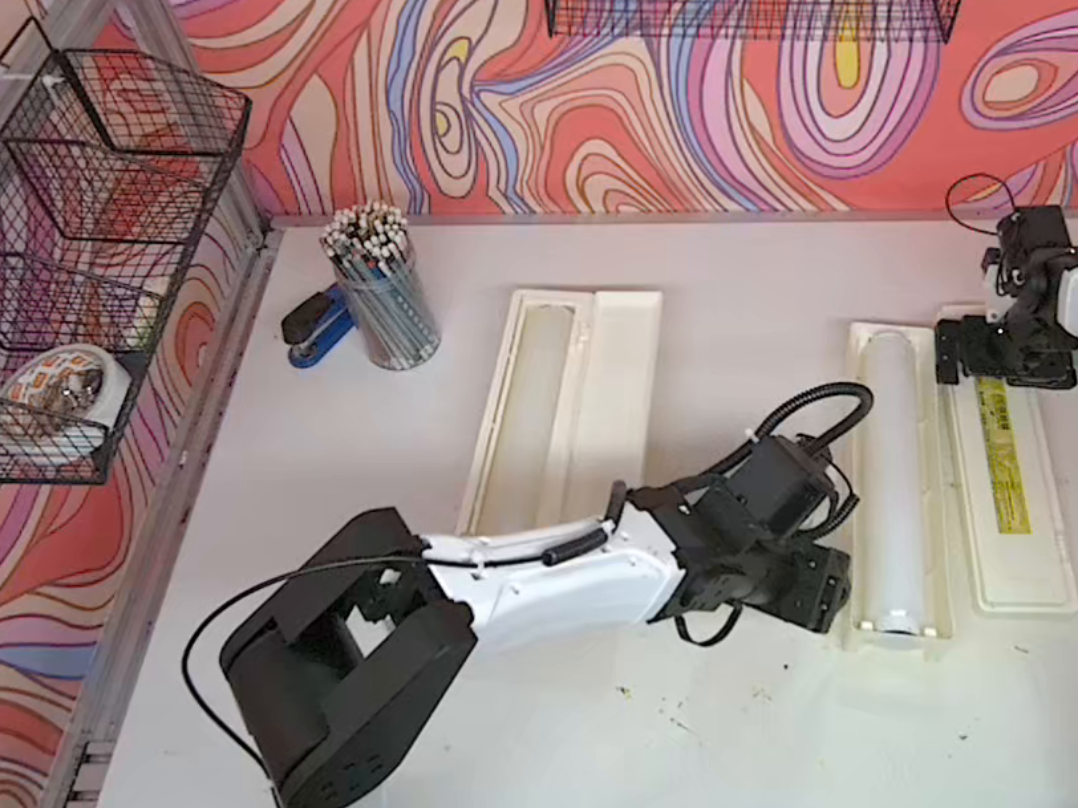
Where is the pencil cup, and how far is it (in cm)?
(368, 244), 95.0 cm
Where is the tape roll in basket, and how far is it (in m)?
(82, 378), 0.744 m
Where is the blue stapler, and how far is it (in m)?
(313, 328), 1.071 m
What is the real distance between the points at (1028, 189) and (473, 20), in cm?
71.8
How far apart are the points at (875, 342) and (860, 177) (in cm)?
27.9
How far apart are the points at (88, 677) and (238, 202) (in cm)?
56.1
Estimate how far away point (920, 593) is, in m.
0.881
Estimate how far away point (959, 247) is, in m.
1.040
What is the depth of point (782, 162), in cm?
121.1
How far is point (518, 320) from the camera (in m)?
1.030
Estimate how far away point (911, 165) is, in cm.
121.2
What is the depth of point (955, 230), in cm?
104.4
